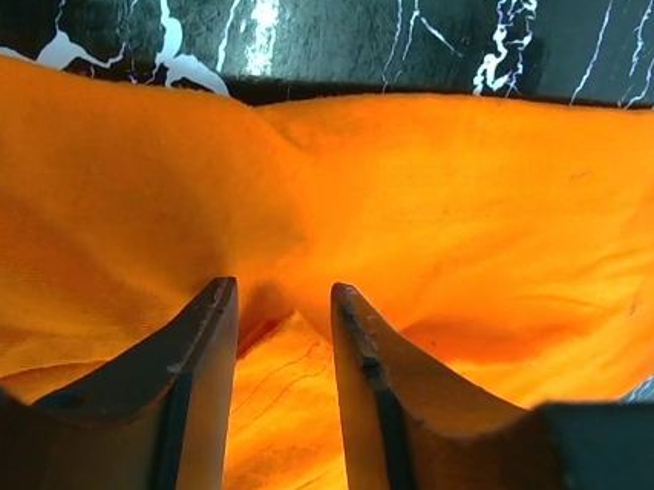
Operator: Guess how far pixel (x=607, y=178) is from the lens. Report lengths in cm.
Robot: 25.3 cm
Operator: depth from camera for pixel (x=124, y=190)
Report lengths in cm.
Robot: 12.4 cm
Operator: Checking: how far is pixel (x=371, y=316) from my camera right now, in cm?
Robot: 11.6 cm
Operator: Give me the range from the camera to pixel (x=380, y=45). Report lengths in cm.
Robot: 15.4 cm
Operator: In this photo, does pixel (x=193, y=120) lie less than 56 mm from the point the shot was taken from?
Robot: no
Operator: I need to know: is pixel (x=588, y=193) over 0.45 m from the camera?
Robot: no
